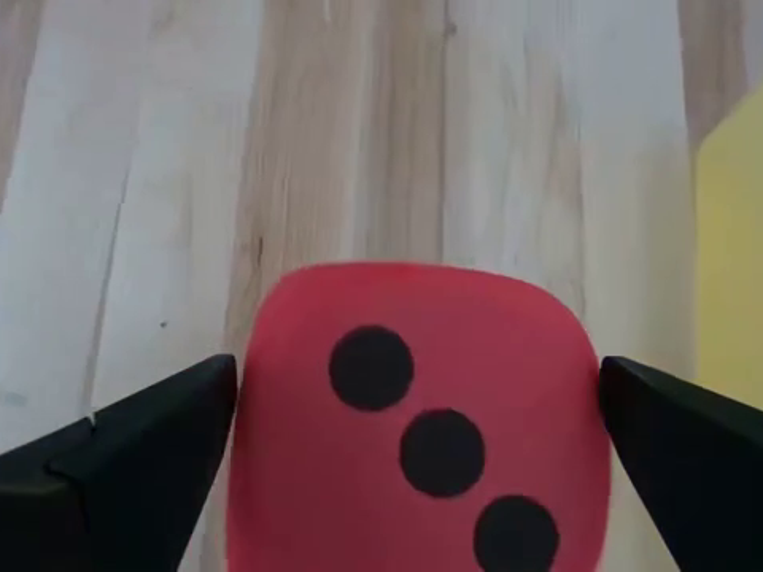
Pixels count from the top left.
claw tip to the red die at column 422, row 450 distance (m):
0.016
